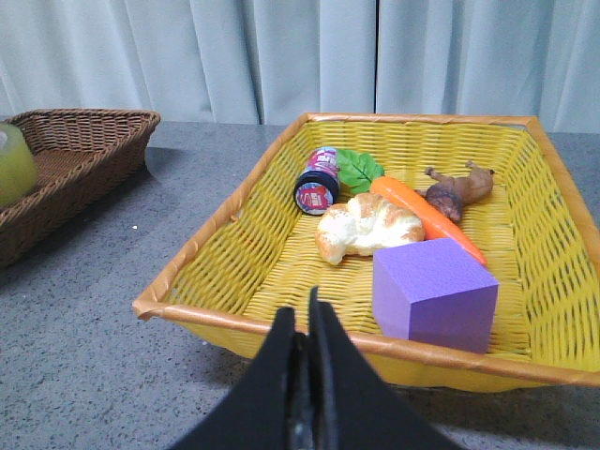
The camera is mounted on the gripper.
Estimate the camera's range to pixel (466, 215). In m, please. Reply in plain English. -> From the viewpoint of this photo, pixel (466, 215) is 0.482 metres away.
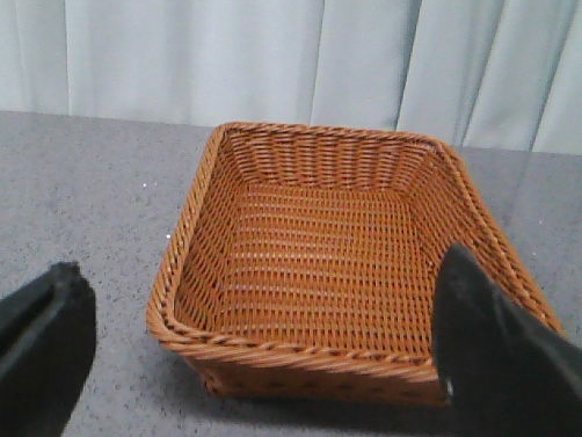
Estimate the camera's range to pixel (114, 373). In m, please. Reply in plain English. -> From the viewpoint of this photo, pixel (114, 373) is 0.372 metres away.
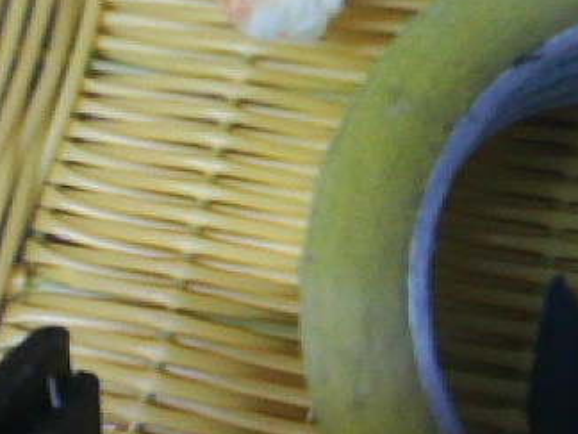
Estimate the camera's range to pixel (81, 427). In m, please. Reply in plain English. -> From the viewpoint of this photo, pixel (81, 427) is 0.114 metres away.
